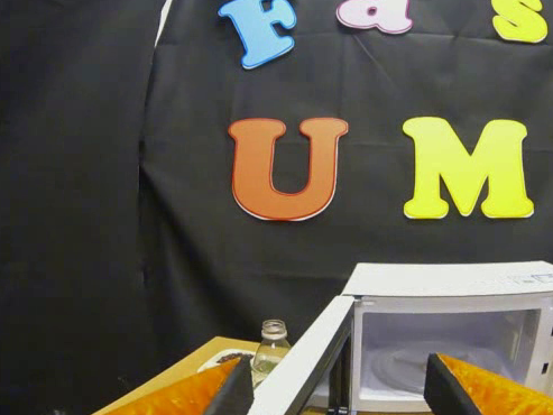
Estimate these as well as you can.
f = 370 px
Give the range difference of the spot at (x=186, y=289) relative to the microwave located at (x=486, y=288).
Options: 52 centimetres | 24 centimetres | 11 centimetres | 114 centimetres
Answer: 52 centimetres
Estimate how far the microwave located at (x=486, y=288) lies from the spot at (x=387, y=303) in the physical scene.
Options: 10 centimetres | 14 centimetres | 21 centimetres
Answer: 14 centimetres
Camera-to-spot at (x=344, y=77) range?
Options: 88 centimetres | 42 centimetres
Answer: 88 centimetres
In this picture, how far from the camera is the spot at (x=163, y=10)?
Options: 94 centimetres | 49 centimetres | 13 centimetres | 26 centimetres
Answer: 94 centimetres
